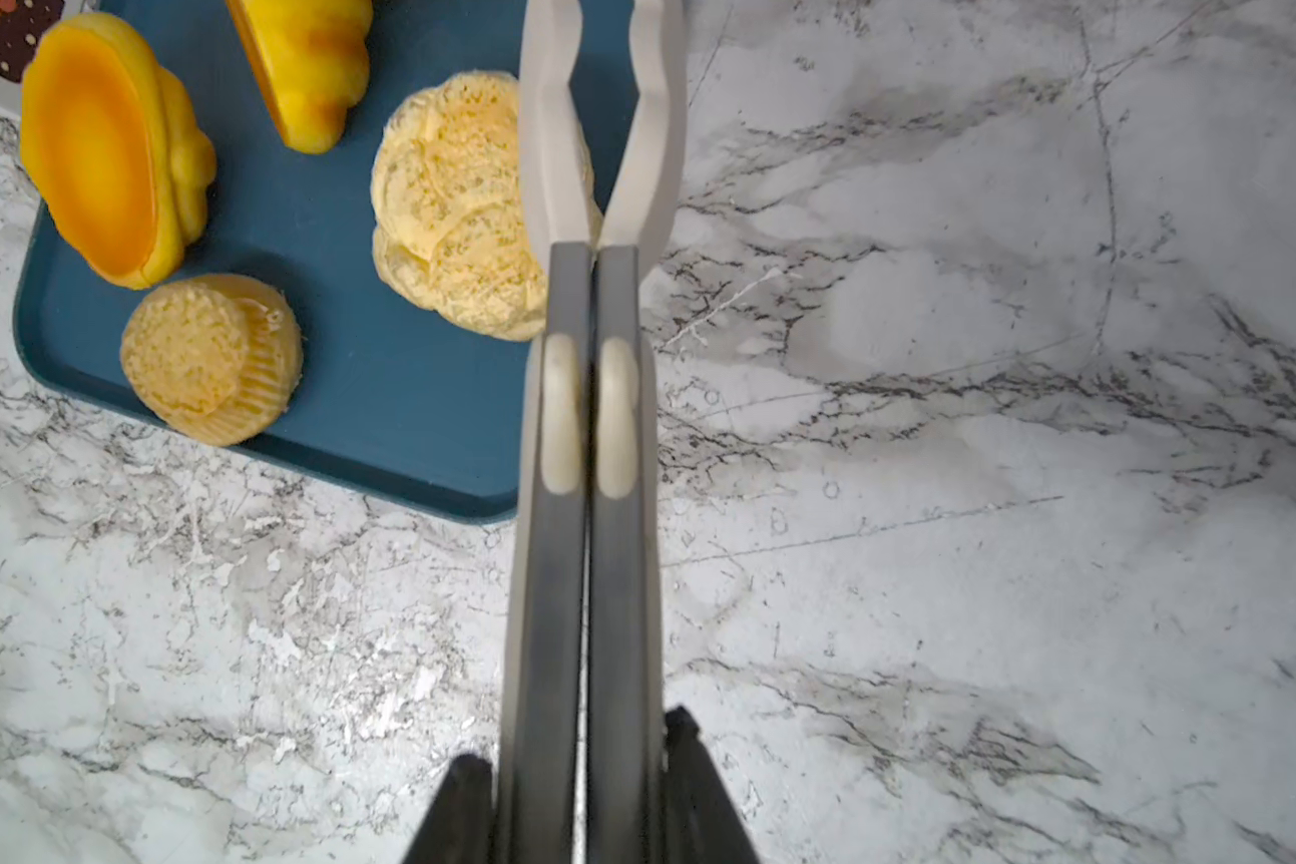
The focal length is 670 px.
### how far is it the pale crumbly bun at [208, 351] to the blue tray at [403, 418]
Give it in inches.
3.0 inches

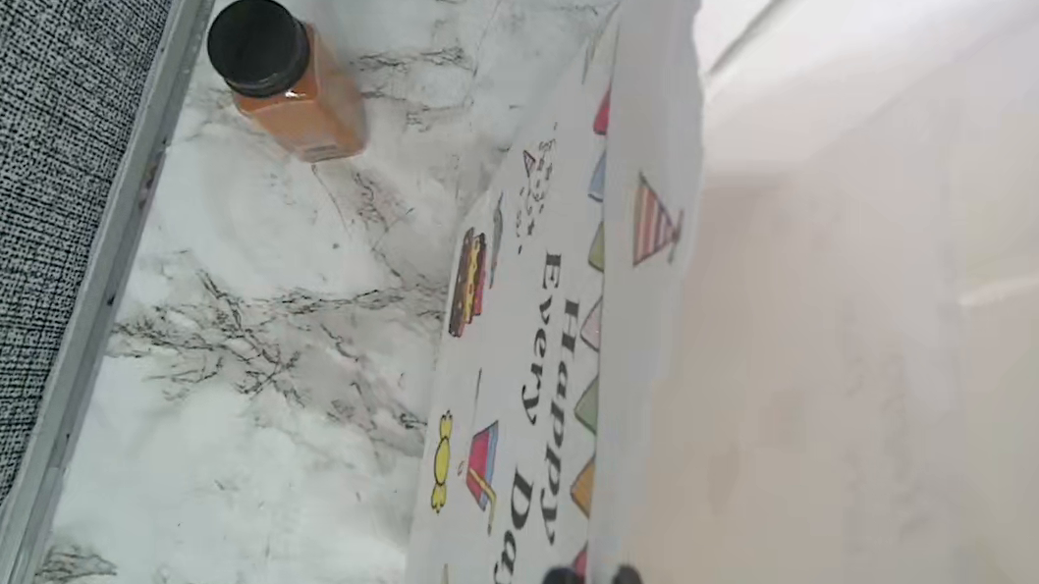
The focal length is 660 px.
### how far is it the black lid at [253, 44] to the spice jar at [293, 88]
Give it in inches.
1.0 inches

